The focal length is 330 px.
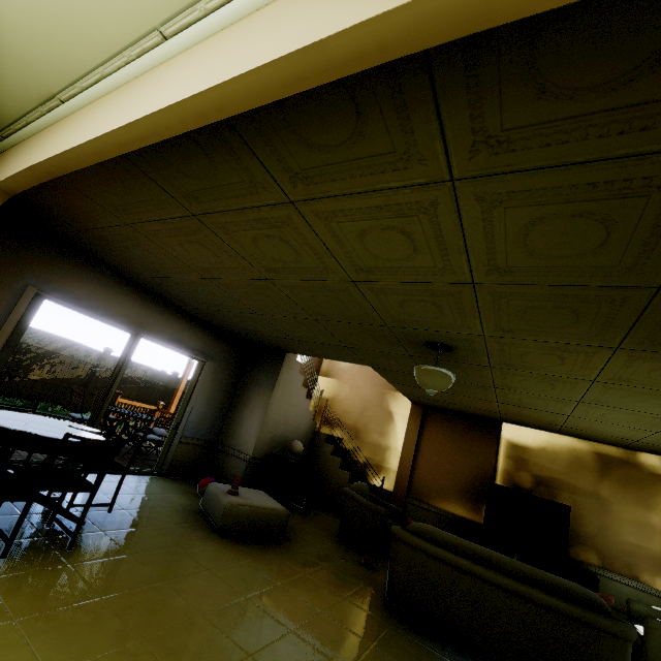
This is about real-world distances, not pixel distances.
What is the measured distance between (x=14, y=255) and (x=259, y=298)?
290 centimetres

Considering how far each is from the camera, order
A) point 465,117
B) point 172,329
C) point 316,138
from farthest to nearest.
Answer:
point 172,329 > point 316,138 > point 465,117

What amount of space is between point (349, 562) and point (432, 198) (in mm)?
4671

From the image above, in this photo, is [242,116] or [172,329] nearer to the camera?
[242,116]

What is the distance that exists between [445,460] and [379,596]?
4.26m

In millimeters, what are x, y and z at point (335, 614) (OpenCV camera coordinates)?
(43, 2607, 3039)

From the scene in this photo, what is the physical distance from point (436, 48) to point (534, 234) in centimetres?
110

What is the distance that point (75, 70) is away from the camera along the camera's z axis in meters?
1.67

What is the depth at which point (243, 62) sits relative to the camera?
3.29 feet

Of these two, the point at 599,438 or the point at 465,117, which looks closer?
the point at 465,117

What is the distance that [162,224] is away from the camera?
298cm

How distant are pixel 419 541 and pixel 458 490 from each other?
4.23 meters

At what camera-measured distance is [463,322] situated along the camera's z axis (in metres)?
3.09

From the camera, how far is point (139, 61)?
1476 millimetres

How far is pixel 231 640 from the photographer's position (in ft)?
7.50

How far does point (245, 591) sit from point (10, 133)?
4.06 meters

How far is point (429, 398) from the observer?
704cm

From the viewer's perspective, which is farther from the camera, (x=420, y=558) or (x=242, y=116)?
(x=420, y=558)

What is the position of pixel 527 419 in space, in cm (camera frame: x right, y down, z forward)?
(373, 169, 626)

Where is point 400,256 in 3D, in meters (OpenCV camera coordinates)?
(0.50, -0.53, 2.37)

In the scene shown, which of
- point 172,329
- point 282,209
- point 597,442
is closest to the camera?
point 282,209

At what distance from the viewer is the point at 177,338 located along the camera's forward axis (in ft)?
19.0

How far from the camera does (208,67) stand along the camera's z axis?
1.13 m
